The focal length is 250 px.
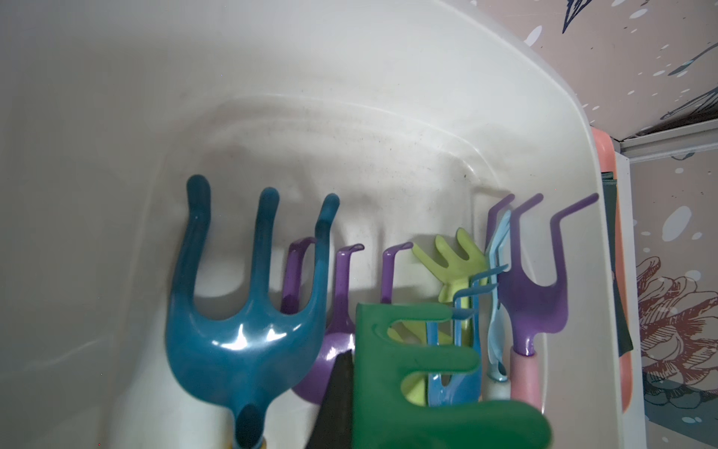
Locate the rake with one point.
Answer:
(408, 349)

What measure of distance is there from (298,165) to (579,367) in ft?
0.790

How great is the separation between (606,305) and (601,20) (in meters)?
0.271

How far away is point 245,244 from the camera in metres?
0.129

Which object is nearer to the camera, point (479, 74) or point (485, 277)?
point (479, 74)

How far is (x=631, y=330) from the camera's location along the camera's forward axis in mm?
438

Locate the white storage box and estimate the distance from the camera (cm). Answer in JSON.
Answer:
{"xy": [349, 78], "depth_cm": 13.1}

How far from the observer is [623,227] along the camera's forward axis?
1.458 feet

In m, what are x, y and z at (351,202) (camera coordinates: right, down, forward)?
(-0.002, -0.010, 0.161)

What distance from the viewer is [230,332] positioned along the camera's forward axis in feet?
0.377

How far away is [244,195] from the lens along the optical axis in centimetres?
13.0

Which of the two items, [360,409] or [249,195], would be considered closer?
[360,409]

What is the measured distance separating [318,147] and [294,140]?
0.014m

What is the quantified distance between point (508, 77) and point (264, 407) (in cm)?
20.5

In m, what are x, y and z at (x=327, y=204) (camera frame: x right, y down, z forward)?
(-0.016, -0.009, 0.151)

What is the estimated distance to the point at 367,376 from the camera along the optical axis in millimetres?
75

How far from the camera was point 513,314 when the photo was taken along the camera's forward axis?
0.593 ft

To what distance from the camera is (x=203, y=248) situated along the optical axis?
0.120m

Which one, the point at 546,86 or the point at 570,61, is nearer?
the point at 546,86
